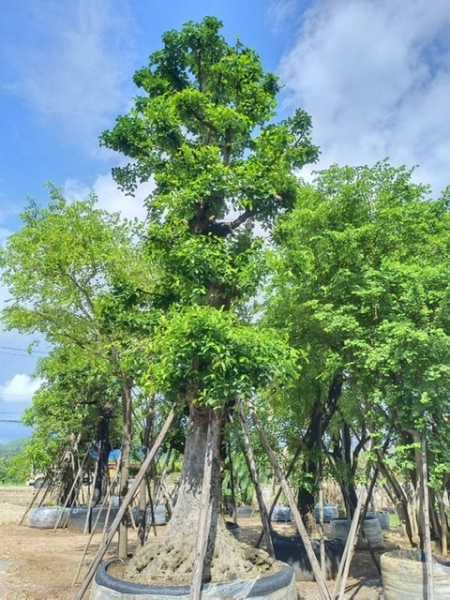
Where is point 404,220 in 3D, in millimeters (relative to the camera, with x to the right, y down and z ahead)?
(2927, -1292, 7125)

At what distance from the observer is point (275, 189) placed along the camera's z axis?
5789mm

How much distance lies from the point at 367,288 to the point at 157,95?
435 cm

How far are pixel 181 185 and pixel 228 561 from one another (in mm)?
4613

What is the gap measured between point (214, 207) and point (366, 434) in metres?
7.61

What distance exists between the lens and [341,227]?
24.1 feet

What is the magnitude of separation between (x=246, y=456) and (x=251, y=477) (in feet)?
2.94

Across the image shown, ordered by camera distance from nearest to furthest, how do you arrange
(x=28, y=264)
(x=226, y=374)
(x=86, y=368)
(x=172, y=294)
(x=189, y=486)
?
1. (x=226, y=374)
2. (x=189, y=486)
3. (x=172, y=294)
4. (x=28, y=264)
5. (x=86, y=368)

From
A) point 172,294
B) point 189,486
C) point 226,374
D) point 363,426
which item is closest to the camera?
point 226,374

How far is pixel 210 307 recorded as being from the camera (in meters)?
4.92

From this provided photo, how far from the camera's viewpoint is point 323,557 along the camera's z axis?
22.1ft

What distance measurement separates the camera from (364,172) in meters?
7.65

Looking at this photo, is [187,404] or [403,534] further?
[403,534]

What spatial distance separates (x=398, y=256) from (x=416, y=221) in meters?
0.73

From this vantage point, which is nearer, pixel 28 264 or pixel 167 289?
pixel 167 289

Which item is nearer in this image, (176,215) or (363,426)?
(176,215)

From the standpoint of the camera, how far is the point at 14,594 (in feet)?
20.1

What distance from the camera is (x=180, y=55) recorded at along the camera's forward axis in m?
6.58

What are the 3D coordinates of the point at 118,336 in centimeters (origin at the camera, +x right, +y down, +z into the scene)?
(-193, 66, 795)

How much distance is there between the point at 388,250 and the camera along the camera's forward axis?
23.9 feet

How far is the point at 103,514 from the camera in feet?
44.4

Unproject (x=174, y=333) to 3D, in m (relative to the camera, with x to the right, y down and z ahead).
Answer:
(-0.53, 0.35, 4.62)

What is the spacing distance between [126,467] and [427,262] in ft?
19.6
